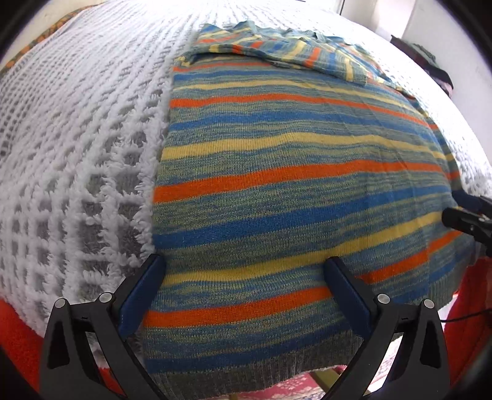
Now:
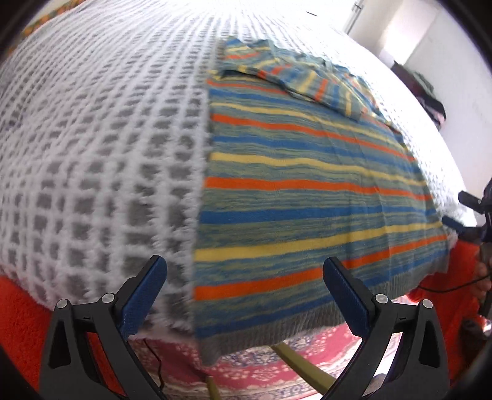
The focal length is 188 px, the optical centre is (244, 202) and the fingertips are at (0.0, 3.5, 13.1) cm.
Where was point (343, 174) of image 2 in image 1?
[355, 149]
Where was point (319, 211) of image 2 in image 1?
[318, 212]
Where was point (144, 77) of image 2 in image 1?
[113, 82]
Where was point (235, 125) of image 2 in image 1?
[197, 107]
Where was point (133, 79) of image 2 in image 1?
[102, 86]
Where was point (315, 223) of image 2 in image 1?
[312, 232]
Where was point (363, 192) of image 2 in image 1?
[386, 170]
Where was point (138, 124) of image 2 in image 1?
[96, 129]
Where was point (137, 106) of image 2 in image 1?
[98, 111]
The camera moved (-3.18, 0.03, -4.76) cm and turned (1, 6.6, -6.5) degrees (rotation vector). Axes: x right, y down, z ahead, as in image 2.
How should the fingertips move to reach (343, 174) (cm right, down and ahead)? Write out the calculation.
Same point in image 1: (355, 149)
Lens distortion: significant, but it mostly cancels in the depth
With the camera's turn undone = (355, 149) rotated by (-1, -6.6, 6.5) degrees = (332, 166)
Parallax in x = 332 - 343 = -11 px
Pixels from centre = 332 - 244 = 88 px
Depth = (focal length × move right - pixels from centre × move ahead) / parallax = (188 × (-3.18) - 88 × (-4.76)) / (-11) = (-597.84 - (-418.88)) / (-11) = -178.96 / (-11) = 16.3 cm
Right of the camera ≈ 9.7 cm
Down from the camera ≈ -2.7 cm
Offset = (right, down, depth) - fingertips = (9.7, -2.7, 16.3) - (0.0, 3.5, 13.1) = (9.7, -6.2, 3.2) cm
Between the fingers? no
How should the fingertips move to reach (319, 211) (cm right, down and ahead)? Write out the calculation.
Same point in image 1: (318, 212)
Lens distortion: small
With the camera's turn undone = (318, 212) rotated by (-1, -6.6, 6.5) degrees = (292, 222)
Parallax in x = 292 - 319 = -27 px
Pixels from centre = 292 - 244 = 48 px
Depth = (focal length × move right - pixels from centre × move ahead) / parallax = (188 × (-3.18) - 48 × (-4.76)) / (-27) = (-597.84 - (-228.48)) / (-27) = -369.36 / (-27) = 13.7 cm
Right of the camera ≈ 5.8 cm
Down from the camera ≈ 0.7 cm
Offset = (right, down, depth) - fingertips = (5.8, 0.7, 13.7) - (0.0, 3.5, 13.1) = (5.8, -2.8, 0.6) cm
Between the fingers? no
